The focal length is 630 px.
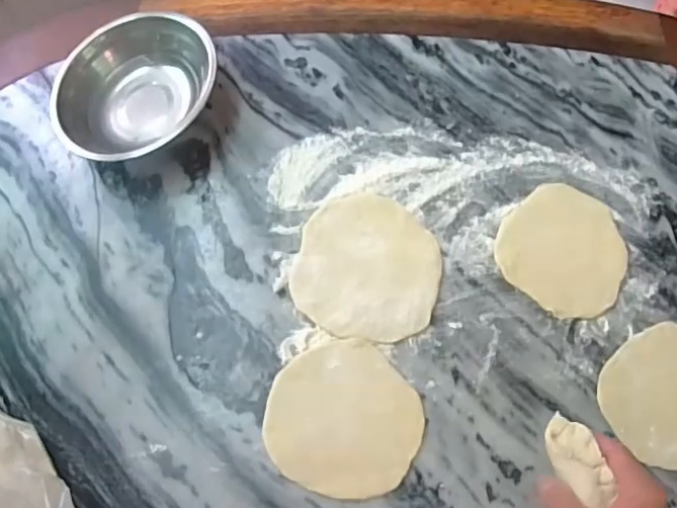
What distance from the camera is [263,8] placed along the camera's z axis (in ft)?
1.94

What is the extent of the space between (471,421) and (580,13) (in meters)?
0.43

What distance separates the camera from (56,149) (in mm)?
555

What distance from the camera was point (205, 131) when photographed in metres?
0.55

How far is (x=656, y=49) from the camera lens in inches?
22.83

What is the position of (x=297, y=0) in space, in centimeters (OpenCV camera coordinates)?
(-4.6, -25.6, 59.2)

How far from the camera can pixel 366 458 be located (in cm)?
45.6

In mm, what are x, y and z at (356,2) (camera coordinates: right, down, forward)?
(12, -252, 587)

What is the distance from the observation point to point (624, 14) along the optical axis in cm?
59.4

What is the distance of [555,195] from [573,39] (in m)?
0.19

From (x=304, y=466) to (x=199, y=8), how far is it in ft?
1.50

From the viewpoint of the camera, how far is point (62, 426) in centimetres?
47.8

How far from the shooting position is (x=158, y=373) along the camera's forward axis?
48.7cm

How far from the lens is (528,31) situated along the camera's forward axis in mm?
580

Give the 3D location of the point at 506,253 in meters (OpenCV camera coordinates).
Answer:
(0.138, -0.002, 0.505)
